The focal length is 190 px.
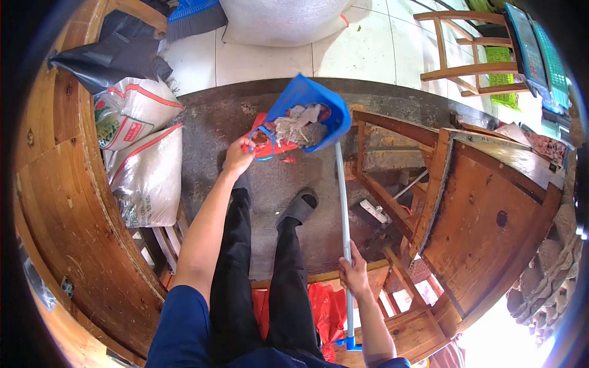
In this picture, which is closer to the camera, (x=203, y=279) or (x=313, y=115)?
(x=203, y=279)

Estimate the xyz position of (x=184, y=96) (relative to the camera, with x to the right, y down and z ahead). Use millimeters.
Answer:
(-509, -412, 630)

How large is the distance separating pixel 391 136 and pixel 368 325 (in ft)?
2.242

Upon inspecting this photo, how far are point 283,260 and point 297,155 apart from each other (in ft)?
1.538

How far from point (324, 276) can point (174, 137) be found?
97.9 cm

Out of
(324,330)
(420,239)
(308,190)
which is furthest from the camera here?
(308,190)

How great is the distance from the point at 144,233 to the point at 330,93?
1.608 m

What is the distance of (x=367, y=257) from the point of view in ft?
3.924

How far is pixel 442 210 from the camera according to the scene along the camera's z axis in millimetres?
316

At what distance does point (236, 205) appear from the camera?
30.34 inches

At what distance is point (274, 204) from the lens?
952 millimetres

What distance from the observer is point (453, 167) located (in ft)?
0.907

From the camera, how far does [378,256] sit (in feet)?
3.842

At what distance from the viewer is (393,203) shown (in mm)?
555

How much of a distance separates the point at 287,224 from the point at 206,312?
0.669 metres

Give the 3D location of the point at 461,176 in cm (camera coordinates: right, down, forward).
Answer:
(29.8, -2.6, 25.7)

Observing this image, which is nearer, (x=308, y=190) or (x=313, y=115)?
(x=313, y=115)

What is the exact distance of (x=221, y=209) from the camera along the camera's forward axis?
375mm

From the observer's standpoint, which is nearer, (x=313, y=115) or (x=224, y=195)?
(x=224, y=195)

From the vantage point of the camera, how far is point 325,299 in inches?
27.86

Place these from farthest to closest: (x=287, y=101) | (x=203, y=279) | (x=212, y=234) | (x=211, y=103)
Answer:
(x=211, y=103) → (x=287, y=101) → (x=212, y=234) → (x=203, y=279)

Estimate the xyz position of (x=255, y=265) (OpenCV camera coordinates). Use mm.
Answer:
(-299, 480, 1122)

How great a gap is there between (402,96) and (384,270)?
99.8cm
